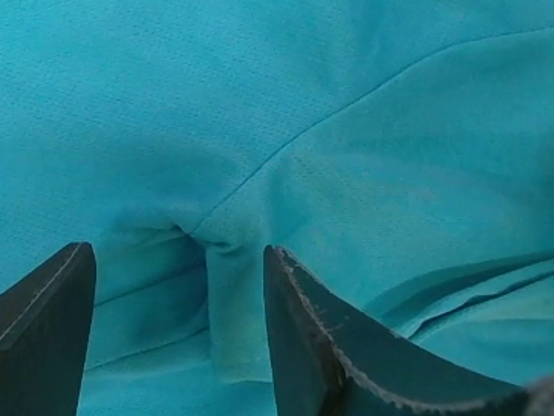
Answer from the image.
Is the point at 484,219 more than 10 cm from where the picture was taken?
yep
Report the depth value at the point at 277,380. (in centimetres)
Depth: 12.3 cm.
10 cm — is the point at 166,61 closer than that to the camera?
nope
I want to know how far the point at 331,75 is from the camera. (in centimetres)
It's 18.4 cm away.
